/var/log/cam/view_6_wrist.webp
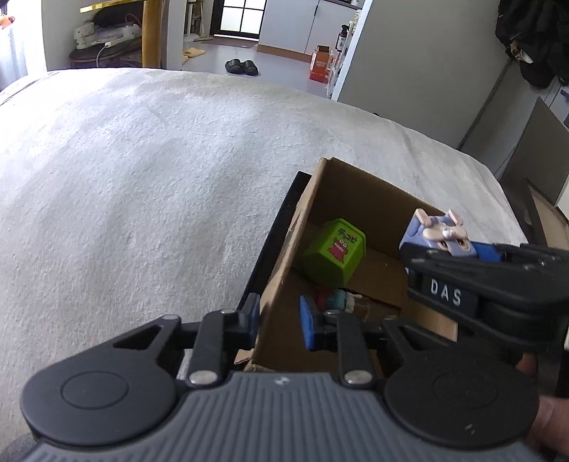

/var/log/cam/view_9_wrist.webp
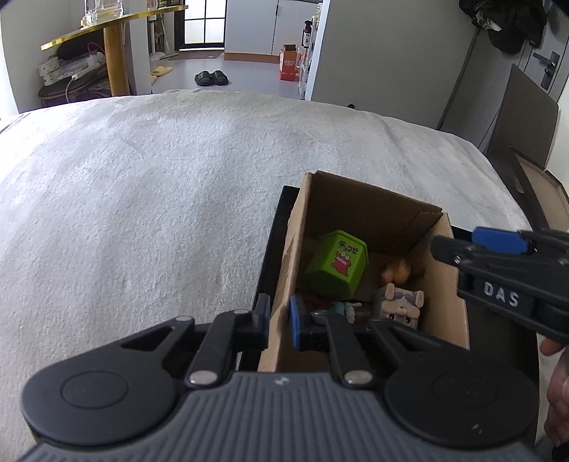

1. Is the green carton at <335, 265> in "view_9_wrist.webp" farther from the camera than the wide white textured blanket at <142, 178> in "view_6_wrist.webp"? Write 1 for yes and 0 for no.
0
